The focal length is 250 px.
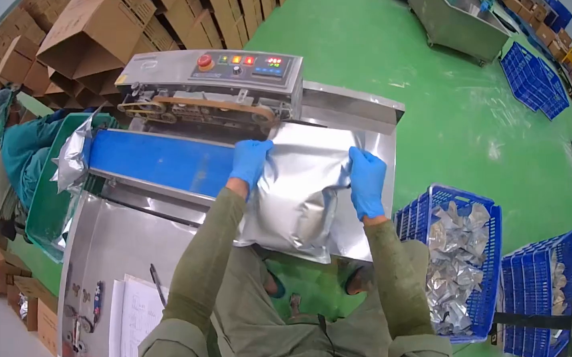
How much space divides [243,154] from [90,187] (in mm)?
644

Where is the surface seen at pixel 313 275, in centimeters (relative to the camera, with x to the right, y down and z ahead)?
(12.3, 41.5, 100.0)

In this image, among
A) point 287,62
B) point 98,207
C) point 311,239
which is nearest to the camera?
point 311,239

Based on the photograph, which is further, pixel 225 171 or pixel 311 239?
pixel 225 171

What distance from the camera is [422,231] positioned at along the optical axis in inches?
32.02

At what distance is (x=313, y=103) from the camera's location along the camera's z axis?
0.893 meters

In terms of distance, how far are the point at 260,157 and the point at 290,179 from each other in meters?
0.078

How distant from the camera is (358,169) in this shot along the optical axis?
0.443 meters

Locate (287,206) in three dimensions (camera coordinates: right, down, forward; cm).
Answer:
(0.2, 5.3, 45.4)

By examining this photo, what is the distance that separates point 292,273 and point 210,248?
707 mm

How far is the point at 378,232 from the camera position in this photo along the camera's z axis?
0.403 metres

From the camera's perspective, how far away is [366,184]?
43.2 cm

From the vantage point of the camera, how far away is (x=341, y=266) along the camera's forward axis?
3.354 feet

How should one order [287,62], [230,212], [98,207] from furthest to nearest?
1. [98,207]
2. [287,62]
3. [230,212]

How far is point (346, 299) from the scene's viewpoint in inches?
39.14

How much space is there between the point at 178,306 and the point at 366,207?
35.1 cm

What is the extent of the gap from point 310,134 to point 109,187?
75.1cm

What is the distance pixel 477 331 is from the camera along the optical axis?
627 mm

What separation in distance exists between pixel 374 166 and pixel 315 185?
123 millimetres

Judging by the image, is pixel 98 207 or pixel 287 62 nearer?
pixel 287 62

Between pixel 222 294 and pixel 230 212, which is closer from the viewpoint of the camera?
pixel 230 212

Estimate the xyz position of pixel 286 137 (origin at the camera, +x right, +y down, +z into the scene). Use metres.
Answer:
(0.001, -0.091, 0.542)

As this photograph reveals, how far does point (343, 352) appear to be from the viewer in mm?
479
